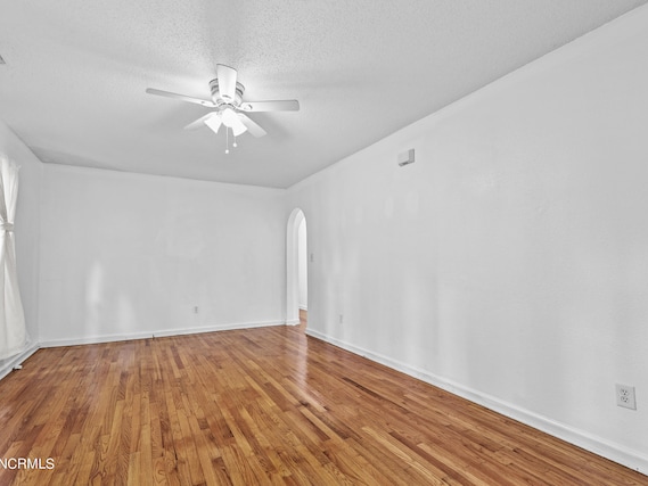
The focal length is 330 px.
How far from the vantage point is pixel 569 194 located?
87.2 inches

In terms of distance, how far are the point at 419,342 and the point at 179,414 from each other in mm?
2226

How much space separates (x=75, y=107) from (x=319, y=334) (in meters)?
4.02

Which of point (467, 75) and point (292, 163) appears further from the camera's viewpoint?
point (292, 163)

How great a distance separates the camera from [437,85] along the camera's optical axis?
2723mm

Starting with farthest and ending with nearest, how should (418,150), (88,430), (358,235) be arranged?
(358,235)
(418,150)
(88,430)

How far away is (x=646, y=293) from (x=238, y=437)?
2561 millimetres

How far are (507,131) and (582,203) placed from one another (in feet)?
2.59

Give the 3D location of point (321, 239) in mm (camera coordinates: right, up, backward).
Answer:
(-40, 52, -5086)

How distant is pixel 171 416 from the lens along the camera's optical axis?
97.5 inches

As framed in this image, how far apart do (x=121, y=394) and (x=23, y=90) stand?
8.77ft

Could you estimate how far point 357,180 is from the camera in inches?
171

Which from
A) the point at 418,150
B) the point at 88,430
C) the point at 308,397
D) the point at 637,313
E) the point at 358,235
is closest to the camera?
the point at 637,313

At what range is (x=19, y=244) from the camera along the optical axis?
3.81 m

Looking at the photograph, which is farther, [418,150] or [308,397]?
[418,150]

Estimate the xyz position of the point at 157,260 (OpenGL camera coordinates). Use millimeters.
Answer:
(-2667, -274, -5271)

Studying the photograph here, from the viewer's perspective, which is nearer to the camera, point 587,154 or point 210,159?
point 587,154

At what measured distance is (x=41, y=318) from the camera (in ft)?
14.9

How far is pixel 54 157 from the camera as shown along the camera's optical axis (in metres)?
4.38

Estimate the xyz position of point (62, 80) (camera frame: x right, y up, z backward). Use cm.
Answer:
(-201, 125, -250)

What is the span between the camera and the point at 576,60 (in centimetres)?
219

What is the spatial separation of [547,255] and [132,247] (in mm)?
5295

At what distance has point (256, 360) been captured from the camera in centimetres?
393
